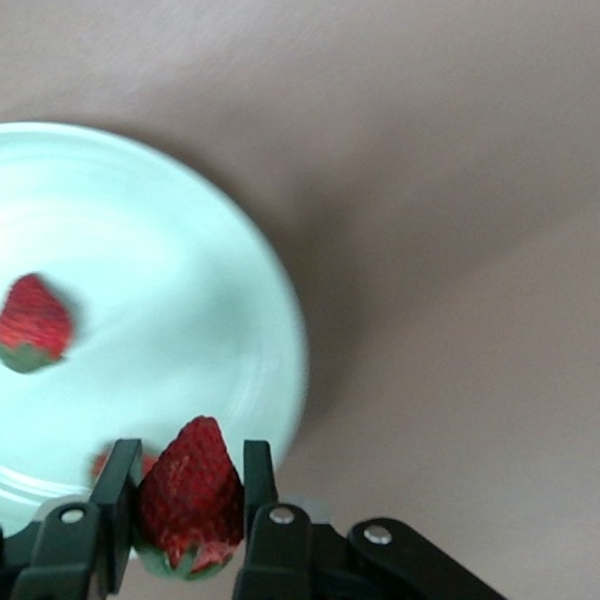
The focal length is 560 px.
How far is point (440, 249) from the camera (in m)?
0.230
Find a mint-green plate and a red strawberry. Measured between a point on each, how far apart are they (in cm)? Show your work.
Mint-green plate: pixel (178, 292), depth ≈ 23.2 cm
Red strawberry: pixel (35, 328), depth ≈ 21.3 cm
Offset across the image ≈ 5.5 cm
Depth offset = 23.2 - 21.3 = 1.9 cm
Straight-line distance = √(offset across the image² + depth offset²) = √(5.5² + 1.9²) = 5.8 cm
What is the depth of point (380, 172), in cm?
22.0
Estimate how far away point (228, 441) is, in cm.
24.6
